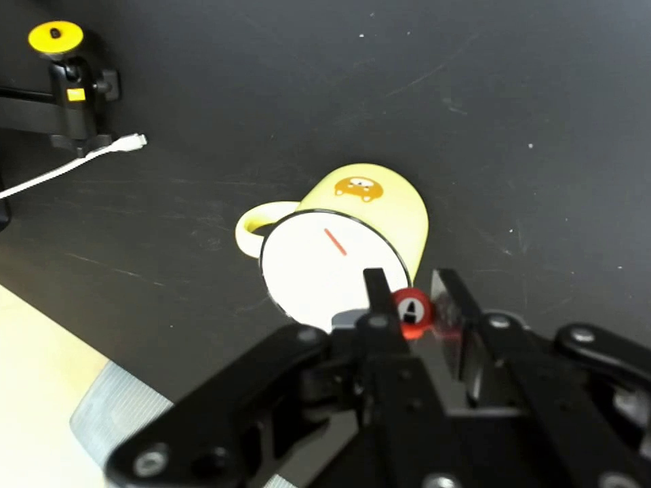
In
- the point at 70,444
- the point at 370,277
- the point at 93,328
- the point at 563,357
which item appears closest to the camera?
the point at 563,357

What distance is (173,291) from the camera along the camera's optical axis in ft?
1.60

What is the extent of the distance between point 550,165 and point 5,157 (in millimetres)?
467

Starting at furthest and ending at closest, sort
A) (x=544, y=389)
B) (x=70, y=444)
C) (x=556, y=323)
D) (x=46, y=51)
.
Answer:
(x=70, y=444) → (x=556, y=323) → (x=46, y=51) → (x=544, y=389)

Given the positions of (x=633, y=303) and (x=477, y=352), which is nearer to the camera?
(x=477, y=352)

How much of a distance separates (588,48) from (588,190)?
83 millimetres

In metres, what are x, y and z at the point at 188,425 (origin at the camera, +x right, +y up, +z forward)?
(-0.025, -0.033, 0.090)

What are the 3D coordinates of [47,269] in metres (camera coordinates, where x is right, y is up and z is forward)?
(-0.303, -0.028, 0.540)

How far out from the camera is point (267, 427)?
0.10 meters

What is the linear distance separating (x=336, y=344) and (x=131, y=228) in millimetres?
382

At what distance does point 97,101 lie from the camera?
0.38 metres

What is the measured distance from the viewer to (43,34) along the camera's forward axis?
33.2 centimetres

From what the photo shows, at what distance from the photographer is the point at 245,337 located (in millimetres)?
486

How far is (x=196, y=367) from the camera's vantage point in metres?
0.54

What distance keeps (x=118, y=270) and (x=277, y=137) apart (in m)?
0.25

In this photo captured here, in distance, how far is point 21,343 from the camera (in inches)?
27.14

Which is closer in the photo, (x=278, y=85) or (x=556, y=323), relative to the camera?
(x=278, y=85)

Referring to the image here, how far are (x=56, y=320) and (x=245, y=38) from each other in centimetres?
43.5

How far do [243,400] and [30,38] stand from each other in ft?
1.11

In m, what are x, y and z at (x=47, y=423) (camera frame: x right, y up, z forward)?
(-0.393, -0.253, 0.699)

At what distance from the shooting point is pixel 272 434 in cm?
10.8

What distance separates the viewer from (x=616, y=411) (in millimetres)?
115

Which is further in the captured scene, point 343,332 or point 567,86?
point 567,86
